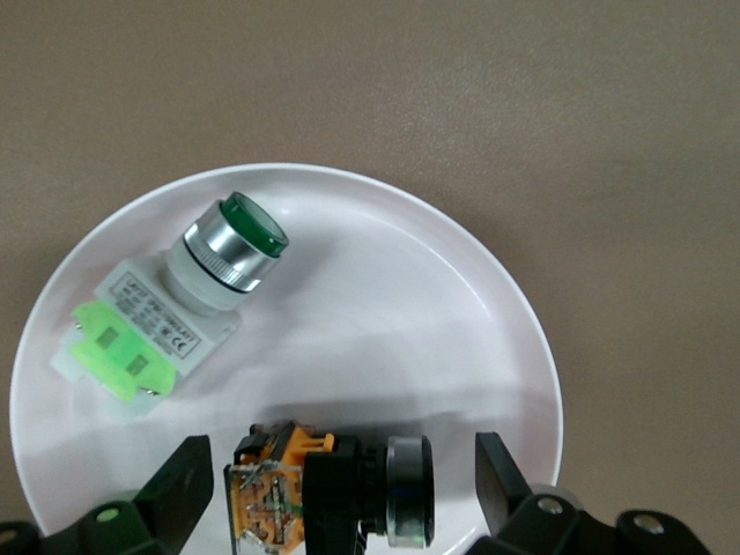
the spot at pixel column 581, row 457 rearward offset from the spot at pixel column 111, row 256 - 3.0 cm.
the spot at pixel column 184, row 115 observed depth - 15.0 cm.
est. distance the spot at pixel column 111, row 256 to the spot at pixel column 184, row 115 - 5.3 cm.
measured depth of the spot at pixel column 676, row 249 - 15.8 cm.
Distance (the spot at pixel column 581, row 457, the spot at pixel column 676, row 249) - 8.6 cm.
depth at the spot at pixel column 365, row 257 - 15.4 cm.
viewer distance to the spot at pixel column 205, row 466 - 14.5 cm.
